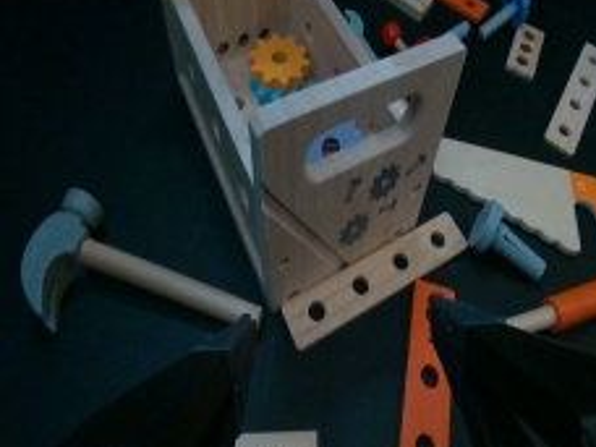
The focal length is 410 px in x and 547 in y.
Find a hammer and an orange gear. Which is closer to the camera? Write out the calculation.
Hammer: at (61, 249), depth ≈ 26.5 cm
Orange gear: at (278, 61), depth ≈ 36.4 cm
Compare the depths: 26.5 < 36.4
Closer: hammer
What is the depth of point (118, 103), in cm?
35.2
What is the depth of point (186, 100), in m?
0.352
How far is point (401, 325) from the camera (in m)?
0.292
